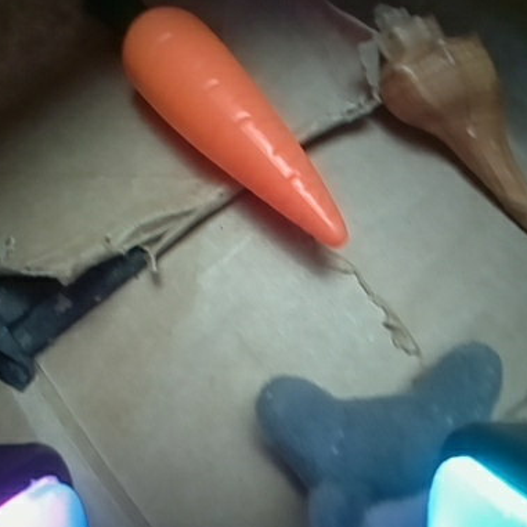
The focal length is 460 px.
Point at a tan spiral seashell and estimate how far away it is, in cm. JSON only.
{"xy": [439, 83], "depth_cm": 12.4}
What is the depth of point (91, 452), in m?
0.13
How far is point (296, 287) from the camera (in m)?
0.14
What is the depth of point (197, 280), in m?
0.14
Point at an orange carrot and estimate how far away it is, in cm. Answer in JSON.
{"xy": [180, 68], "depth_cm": 12.6}
